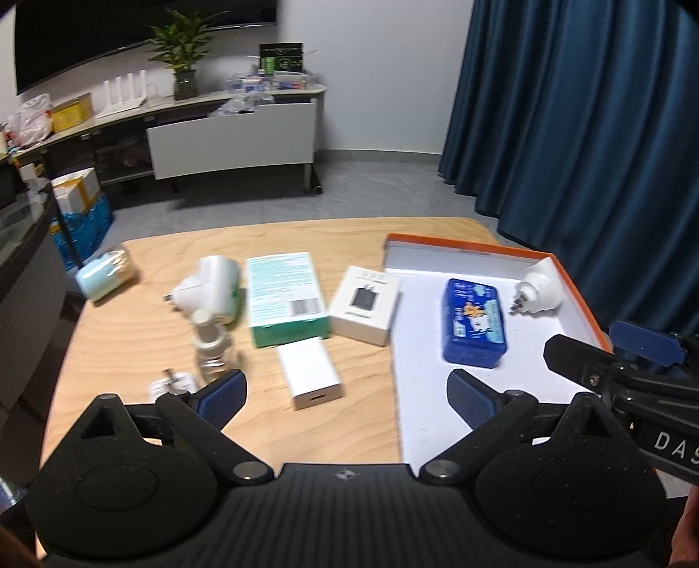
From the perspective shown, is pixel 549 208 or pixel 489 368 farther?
pixel 549 208

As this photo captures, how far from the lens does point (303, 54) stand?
1173 mm

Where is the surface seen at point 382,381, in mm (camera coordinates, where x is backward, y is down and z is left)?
(-278, 70, -27)

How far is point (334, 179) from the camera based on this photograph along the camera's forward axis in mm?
1452

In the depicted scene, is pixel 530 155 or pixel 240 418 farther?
pixel 530 155

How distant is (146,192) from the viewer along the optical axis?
1279 mm

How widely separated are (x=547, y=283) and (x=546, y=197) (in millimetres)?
964

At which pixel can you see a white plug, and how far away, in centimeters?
(540, 286), 32.4 centimeters

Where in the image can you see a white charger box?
[365,304]

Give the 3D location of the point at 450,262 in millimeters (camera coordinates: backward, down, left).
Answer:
(-379, -47, -118)

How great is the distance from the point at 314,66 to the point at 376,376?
150.4cm

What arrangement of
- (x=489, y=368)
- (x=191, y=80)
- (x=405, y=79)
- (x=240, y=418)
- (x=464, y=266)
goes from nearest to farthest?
(x=240, y=418), (x=489, y=368), (x=464, y=266), (x=191, y=80), (x=405, y=79)

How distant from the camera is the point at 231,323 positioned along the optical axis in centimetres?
30.9

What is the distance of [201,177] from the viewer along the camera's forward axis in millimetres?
1396

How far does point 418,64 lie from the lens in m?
1.277

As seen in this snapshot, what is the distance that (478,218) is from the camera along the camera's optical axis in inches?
52.47

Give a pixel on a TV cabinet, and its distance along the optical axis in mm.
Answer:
[232,140], 987 mm

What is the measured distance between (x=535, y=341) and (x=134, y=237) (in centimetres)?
128.8

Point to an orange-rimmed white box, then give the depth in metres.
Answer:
[581,302], 0.298 metres

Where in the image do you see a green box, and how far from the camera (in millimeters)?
(284, 297), 298 millimeters

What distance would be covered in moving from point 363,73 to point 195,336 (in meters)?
1.550

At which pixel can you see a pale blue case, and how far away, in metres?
(103, 273), 0.303 metres

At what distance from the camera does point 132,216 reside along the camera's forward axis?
1.141 m
